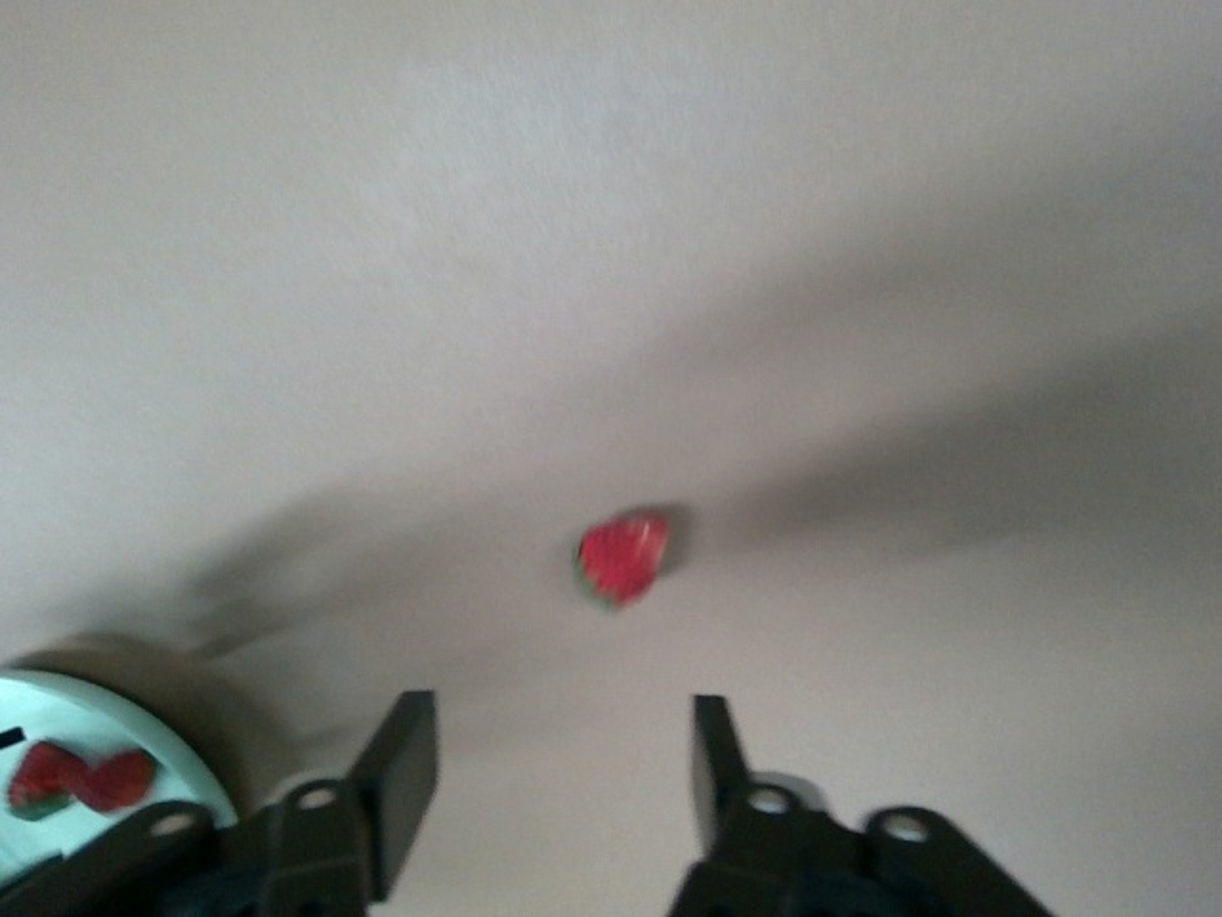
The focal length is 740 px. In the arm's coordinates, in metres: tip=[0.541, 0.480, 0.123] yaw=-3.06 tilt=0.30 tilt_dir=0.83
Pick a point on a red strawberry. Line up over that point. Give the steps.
Red strawberry: at (44, 774)
Spot straight below the gripper: (657, 514)
Error right in the image ≈ -0.289 m
Error up in the image ≈ -0.140 m
Image right, in the arm's axes = (cos(yaw), sin(yaw)) = (cos(-3.06), sin(-3.06)) = (-0.997, -0.082)
Image up, in the arm's axes = (-sin(yaw), cos(yaw)) = (0.082, -0.997)
Move = error right × image right + error up × image up = -0.289 × (-0.997, -0.082) + (-0.140) × (0.082, -0.997) = (0.277, 0.163) m
Goal = tip + move = (0.541, 0.480) + (0.277, 0.163) = (0.818, 0.643) m
Distance to move = √(0.277² + 0.163²) = 0.321 m
Already lined up (within 0.02 m)? 0.321 ≥ 0.02, so no
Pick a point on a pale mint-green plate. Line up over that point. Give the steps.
Pale mint-green plate: at (79, 715)
Spot straight below the gripper: (657, 514)
Error right in the image ≈ -0.276 m
Error up in the image ≈ -0.114 m
Image right, in the arm's axes = (cos(yaw), sin(yaw)) = (cos(-3.06), sin(-3.06)) = (-0.997, -0.082)
Image up, in the arm's axes = (-sin(yaw), cos(yaw)) = (0.082, -0.997)
Move = error right × image right + error up × image up = -0.276 × (-0.997, -0.082) + (-0.114) × (0.082, -0.997) = (0.266, 0.136) m
Goal = tip + move = (0.541, 0.480) + (0.266, 0.136) = (0.807, 0.616) m
Distance to move = √(0.266² + 0.136²) = 0.299 m
Already lined up (within 0.02 m)? 0.299 ≥ 0.02, so no
